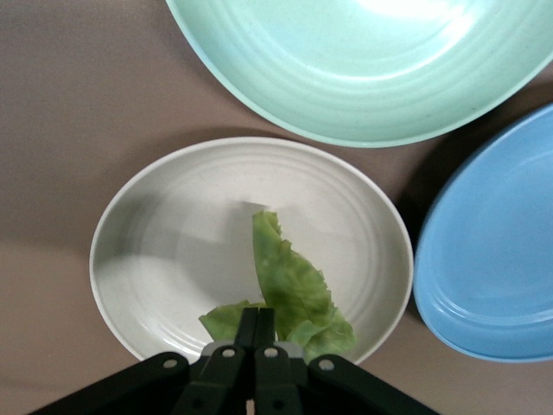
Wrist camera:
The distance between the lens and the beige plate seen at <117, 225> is 18.9cm.
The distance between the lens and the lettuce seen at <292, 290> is 16.9cm.
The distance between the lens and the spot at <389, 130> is 16.8cm.
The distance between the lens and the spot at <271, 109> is 15.8cm.
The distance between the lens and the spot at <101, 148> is 18.7cm.
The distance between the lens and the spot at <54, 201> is 20.1cm.
